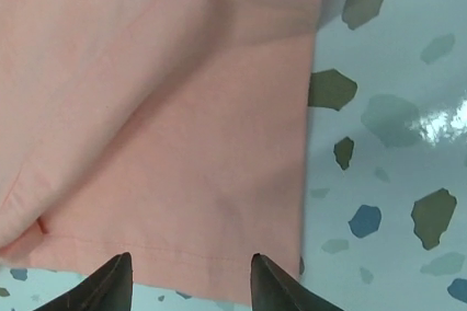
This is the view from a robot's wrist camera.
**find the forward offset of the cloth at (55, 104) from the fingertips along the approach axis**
9.8 cm.

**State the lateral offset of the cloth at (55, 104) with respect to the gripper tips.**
Around 6.9 cm left.

